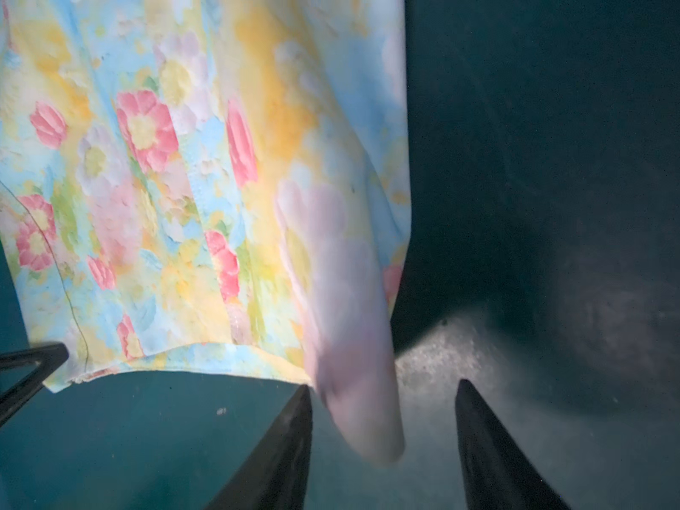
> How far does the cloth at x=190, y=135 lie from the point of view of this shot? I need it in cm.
It's about 15.7 cm away.
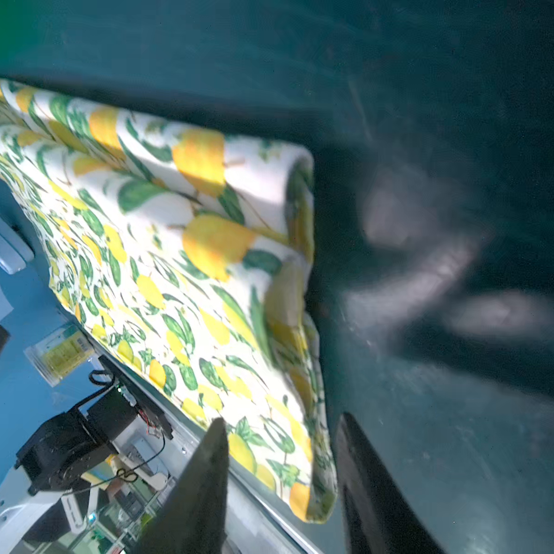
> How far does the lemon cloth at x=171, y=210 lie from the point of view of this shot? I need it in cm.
It's about 10.0 cm away.
